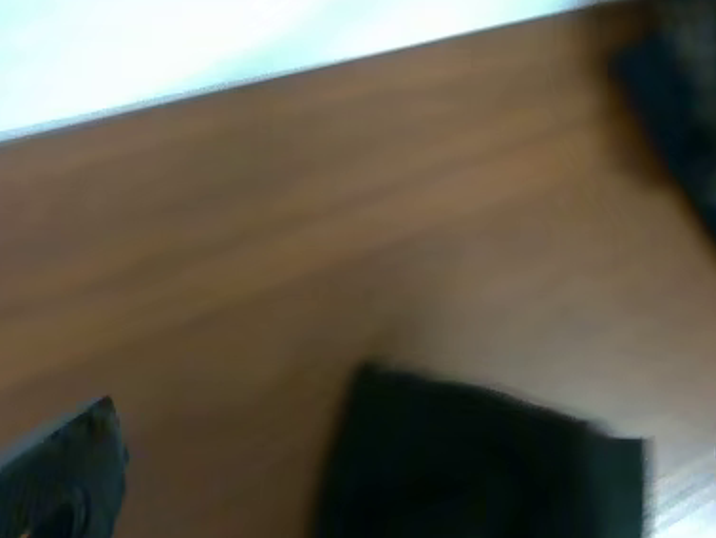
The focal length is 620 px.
### From the gripper's perspective, how far above or below its aim is the black cloth at <466, 470> in inches?
Down: 9.3in.

### Please say whether the black cloth at <466, 470> lies to the right of the robot's hand.
Yes.

### Tell me whether the jaws would still fall short of the black cloth at <466, 470> once pushed 4in along their axis.
Yes.

